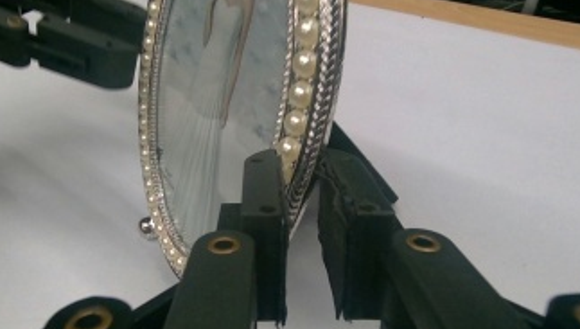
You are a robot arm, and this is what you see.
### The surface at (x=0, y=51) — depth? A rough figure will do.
6 inches.

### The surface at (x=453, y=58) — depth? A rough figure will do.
13 inches.

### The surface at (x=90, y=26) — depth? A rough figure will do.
7 inches.

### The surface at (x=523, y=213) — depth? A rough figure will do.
8 inches.

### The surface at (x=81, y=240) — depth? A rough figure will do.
8 inches.

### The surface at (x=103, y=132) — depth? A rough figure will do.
11 inches.

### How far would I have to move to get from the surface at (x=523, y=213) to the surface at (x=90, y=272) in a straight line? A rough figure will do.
9 inches.

